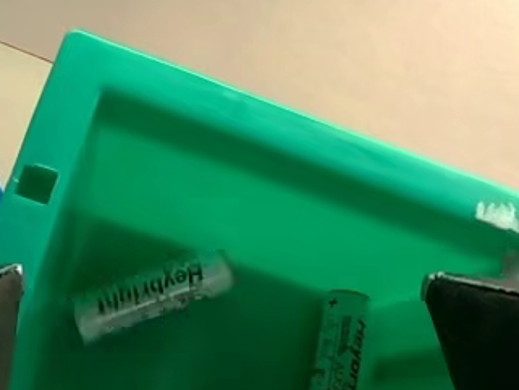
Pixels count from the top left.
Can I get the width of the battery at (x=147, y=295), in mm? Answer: 14 mm.
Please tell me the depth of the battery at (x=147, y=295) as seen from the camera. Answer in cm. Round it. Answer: 19 cm.
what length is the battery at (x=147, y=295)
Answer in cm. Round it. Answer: 5 cm.
